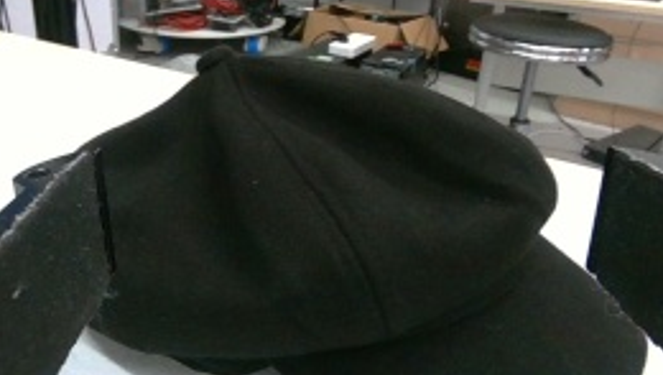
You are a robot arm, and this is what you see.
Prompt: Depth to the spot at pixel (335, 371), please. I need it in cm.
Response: 21.0 cm

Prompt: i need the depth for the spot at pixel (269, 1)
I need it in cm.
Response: 337.4 cm

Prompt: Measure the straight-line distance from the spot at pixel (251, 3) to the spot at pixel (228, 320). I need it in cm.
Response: 341.7 cm

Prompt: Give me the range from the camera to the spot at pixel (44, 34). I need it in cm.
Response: 142.4 cm

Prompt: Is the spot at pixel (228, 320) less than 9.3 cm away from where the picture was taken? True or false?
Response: False

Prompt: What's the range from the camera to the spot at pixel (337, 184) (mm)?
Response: 194 mm

